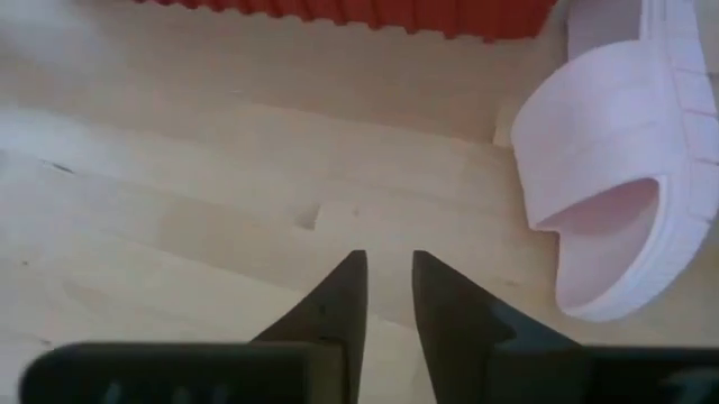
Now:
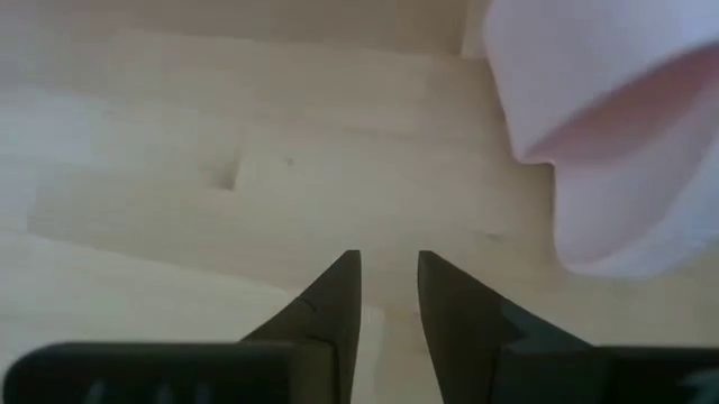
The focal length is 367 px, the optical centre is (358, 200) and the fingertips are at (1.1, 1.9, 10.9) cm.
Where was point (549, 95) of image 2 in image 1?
[557, 187]
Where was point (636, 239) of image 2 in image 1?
[610, 291]
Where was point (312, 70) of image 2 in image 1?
[378, 144]
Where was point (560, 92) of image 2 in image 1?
[564, 186]
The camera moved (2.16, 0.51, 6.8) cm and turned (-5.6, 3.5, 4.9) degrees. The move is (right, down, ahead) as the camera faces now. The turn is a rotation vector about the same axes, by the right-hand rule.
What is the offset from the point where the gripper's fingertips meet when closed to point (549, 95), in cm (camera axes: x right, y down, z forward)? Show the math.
In image 1: (557, 187)
Lens distortion: small
With the camera's turn undone = (557, 187) rotated by (5.6, -3.5, -4.9) degrees = (527, 136)
Parallax in y = 136 - 95 = 41 px
Pixels from centre = 136 - 200 = -64 px
Depth = (focal length × move down - pixels from centre × move ahead) / parallax = (367 × 0.51 - (-64) × 6.8) / 41 = (187.17 - (-435.2)) / 41 = 622.37 / 41 = 15.2 cm
Right of the camera = (x - centre x) × depth / focal length = (549 - 358) × 15.2 / 367 = 7.9 cm
Down from the camera = (y - centre y) × depth / focal length = (95 - 200) × 15.2 / 367 = -4.3 cm
Offset = (right, down, depth) - fingertips = (7.9, -4.3, 15.2) - (1.1, 1.9, 10.9) = (6.8, -6.2, 4.3) cm
Is that point where the fingertips would close? no
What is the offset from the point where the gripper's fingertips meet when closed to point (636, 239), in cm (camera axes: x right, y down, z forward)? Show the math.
In image 1: (610, 291)
Lens distortion: small
With the camera's turn undone = (610, 291) rotated by (5.6, -3.5, -4.9) degrees = (580, 231)
Parallax in x = 580 - 636 = -56 px
Pixels from centre = 580 - 358 = 222 px
Depth = (focal length × move right - pixels from centre × move ahead) / parallax = (367 × 2.16 - 222 × 6.8) / (-56) = (792.72 - 1509.6) / (-56) = -716.88 / (-56) = 12.8 cm
Right of the camera = (x - centre x) × depth / focal length = (636 - 358) × 12.8 / 367 = 9.7 cm
Down from the camera = (y - centre y) × depth / focal length = (239 - 200) × 12.8 / 367 = 1.4 cm
Offset = (right, down, depth) - fingertips = (9.7, 1.4, 12.8) - (1.1, 1.9, 10.9) = (8.6, -0.5, 1.9) cm
Is that point where the fingertips would close? no
